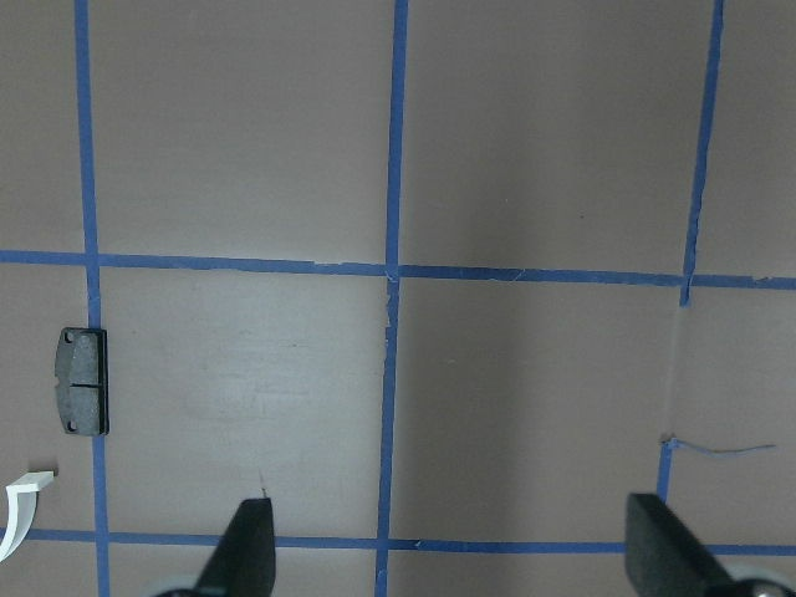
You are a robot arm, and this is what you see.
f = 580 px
1. In 3D, how far are the fingertips from the black block seen at (x=82, y=382)? Report lengths in cm.
41.3 cm.
